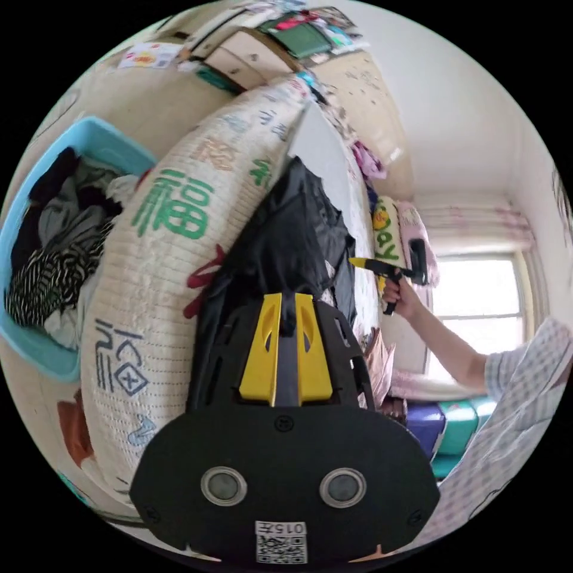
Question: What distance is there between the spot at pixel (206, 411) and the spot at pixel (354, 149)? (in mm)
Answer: Roughly 2029 millimeters in a straight line.

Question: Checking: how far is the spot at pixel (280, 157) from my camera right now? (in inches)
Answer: Roughly 13.8 inches.

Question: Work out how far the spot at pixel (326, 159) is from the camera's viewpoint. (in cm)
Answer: The spot at pixel (326, 159) sits about 58.0 centimeters away.

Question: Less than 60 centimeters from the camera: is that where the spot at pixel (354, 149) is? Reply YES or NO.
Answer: NO

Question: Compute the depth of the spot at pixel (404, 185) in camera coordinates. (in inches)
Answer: About 68.6 inches.

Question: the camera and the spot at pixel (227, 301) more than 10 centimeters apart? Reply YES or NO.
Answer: YES

